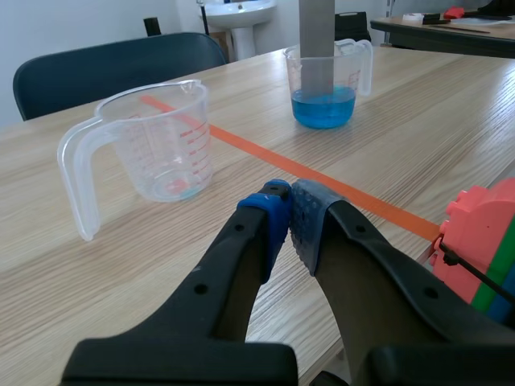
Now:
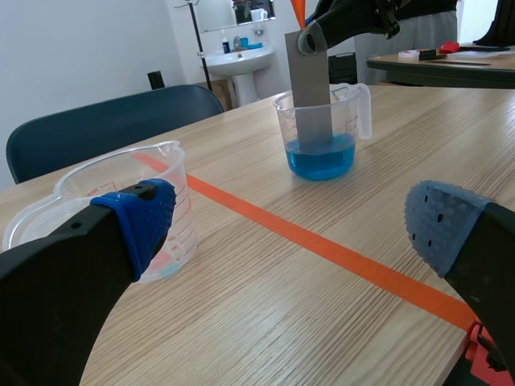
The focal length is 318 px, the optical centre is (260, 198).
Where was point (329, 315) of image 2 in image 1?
hidden
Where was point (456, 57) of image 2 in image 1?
[459, 23]
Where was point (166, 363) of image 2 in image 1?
[194, 258]
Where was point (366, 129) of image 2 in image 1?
[366, 85]
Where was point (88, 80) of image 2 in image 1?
[80, 21]
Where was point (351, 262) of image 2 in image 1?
[345, 193]
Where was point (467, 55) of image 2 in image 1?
[470, 21]
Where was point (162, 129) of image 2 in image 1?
[166, 76]
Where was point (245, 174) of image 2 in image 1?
[251, 120]
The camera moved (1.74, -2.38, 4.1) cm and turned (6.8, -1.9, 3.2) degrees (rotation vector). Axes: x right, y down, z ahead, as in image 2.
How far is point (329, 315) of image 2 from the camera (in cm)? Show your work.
Same point in image 1: hidden, so can't triangulate
Depth by eye ≈ 19.4 cm
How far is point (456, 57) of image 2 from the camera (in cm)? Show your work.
Same point in image 1: (459, 23)
Lens distortion: small
Without the rotation = (459, 23) rotated by (-6.8, 1.9, -3.2) degrees = (453, 56)
Shift in x = 453 − 456 = -3 px, too small to triangulate
Depth by eye ≈ 88.2 cm
